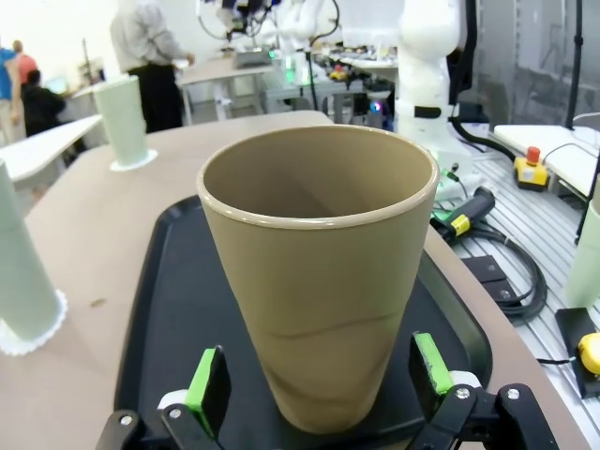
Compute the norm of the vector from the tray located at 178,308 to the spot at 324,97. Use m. 1.956 m
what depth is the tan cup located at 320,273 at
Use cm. Around 9.4 cm.
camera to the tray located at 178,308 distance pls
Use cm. Roughly 27.9 cm from the viewpoint.
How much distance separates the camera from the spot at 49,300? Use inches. Around 10.2 in.
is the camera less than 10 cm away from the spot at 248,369 no
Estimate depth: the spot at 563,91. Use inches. I'd say 91.3 in.
